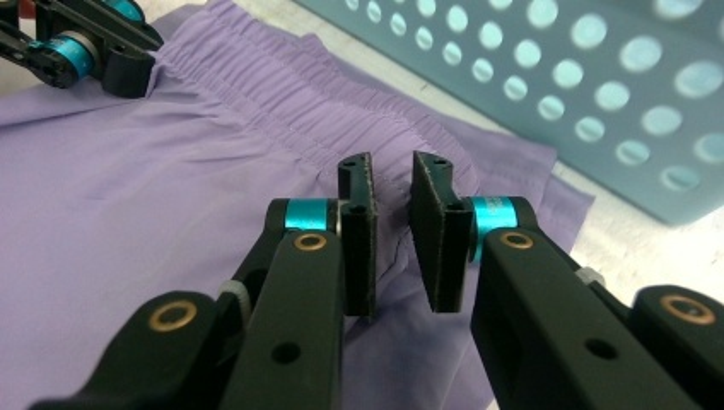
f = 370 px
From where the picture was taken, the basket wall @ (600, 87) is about 0.119 meters away.
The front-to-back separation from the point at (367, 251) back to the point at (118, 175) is 0.061 meters.
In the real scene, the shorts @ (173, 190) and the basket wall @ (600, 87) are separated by 0.152 meters, point to point.
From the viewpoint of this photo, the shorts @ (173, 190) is 0.138 meters away.
